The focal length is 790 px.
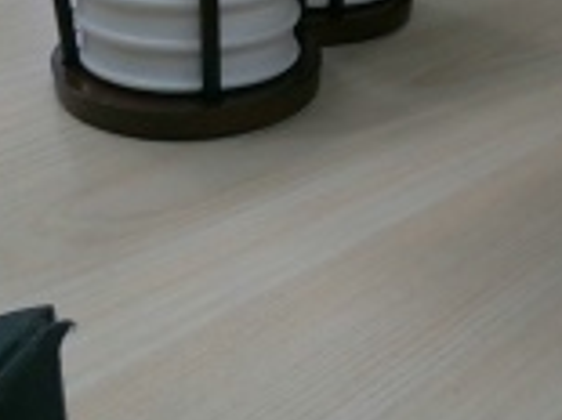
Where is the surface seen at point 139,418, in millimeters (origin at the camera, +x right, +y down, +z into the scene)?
(-33, 49, 181)

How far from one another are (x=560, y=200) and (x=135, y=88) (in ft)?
0.51

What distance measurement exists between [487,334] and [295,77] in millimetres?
140

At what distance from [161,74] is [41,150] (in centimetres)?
5.0

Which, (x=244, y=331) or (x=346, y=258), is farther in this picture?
(x=346, y=258)

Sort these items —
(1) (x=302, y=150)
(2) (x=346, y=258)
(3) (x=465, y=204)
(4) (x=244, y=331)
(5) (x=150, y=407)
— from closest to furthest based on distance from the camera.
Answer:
(5) (x=150, y=407) < (4) (x=244, y=331) < (2) (x=346, y=258) < (3) (x=465, y=204) < (1) (x=302, y=150)

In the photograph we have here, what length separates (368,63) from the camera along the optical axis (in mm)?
352

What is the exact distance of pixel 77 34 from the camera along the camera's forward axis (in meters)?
0.31

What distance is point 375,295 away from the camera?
8.68 inches

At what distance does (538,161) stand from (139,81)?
0.15 m

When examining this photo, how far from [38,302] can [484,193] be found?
0.483ft

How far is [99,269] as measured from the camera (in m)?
0.23

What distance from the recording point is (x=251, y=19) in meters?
0.28

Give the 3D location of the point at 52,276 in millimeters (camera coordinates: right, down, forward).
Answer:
(-64, 19, 225)

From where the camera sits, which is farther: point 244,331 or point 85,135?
point 85,135

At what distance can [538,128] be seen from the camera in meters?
0.30

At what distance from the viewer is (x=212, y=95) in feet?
0.94

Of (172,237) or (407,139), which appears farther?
(407,139)

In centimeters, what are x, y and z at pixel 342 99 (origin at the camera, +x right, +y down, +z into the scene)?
(2.5, -4.4, 32.3)

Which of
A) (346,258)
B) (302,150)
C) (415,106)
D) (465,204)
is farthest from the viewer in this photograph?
(415,106)

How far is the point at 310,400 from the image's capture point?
0.613ft

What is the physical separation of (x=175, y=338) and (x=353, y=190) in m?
0.09

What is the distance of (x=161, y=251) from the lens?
236 mm
